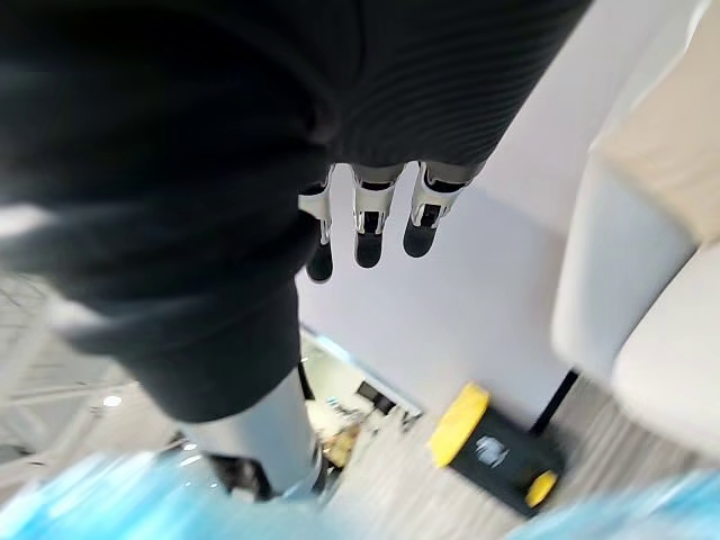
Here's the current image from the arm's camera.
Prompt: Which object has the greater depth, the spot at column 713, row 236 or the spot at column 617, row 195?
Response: the spot at column 617, row 195

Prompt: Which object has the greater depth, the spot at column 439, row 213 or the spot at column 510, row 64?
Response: the spot at column 439, row 213

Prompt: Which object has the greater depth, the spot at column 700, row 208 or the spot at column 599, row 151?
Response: the spot at column 599, row 151

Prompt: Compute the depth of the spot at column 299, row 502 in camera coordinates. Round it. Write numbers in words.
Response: eighteen centimetres

